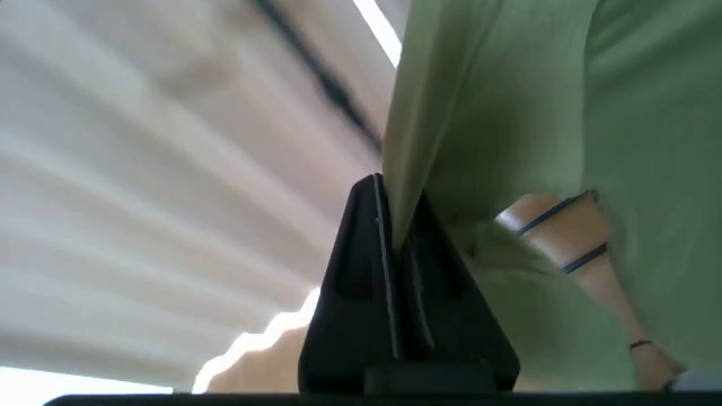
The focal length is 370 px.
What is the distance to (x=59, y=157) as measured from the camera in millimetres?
692

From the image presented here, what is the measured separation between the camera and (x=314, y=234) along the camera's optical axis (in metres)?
1.104

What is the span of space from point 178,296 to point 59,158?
552mm

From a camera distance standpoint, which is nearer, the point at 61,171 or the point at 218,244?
the point at 61,171

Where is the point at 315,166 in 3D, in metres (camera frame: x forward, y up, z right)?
(0.915, 0.086, -0.098)

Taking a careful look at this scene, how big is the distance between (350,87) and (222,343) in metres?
1.114

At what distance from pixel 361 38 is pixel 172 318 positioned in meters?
1.032

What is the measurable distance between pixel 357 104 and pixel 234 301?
0.799 m

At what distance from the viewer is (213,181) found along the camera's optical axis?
33.81 inches

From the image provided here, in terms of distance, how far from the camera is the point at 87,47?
0.571m

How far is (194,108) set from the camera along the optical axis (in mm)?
695

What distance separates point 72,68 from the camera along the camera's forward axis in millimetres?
602

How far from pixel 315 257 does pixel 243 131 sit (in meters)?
0.547

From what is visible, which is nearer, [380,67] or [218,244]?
[380,67]

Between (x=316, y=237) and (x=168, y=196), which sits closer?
(x=168, y=196)

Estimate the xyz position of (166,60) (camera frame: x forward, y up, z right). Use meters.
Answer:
(0.623, 0.239, -0.320)

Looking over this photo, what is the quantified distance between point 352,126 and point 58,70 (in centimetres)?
54.7

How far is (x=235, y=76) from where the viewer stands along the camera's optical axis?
2.263 feet

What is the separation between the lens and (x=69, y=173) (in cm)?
72.6

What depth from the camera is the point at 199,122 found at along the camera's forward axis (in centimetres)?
71.7

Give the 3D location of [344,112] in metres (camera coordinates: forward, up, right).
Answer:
(0.809, 0.195, -0.022)
